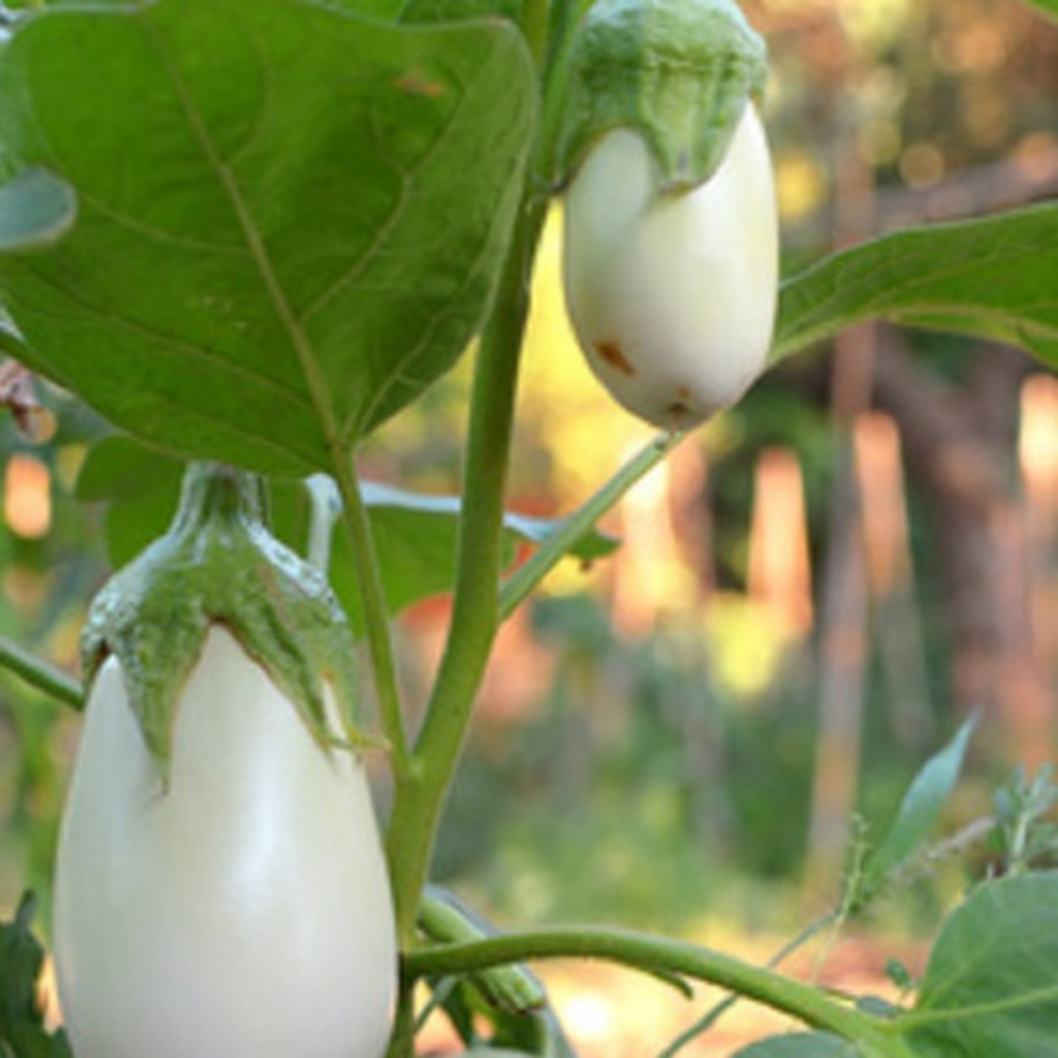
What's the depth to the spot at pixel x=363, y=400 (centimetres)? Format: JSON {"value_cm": 65.8}
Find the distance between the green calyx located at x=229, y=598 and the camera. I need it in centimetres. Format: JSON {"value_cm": 66.0}
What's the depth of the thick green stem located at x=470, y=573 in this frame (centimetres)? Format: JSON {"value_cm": 71.1}
